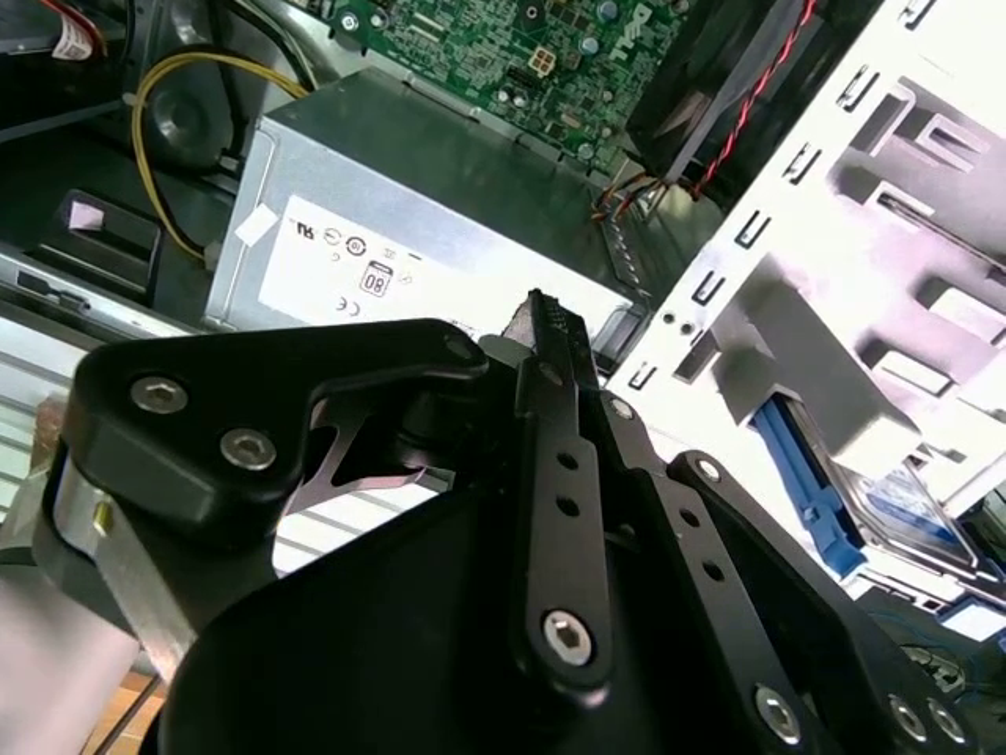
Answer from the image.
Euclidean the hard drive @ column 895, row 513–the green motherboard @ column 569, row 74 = 27.2 cm.
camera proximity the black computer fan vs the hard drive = The black computer fan.
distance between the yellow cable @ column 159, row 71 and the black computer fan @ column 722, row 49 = 23.7 cm.
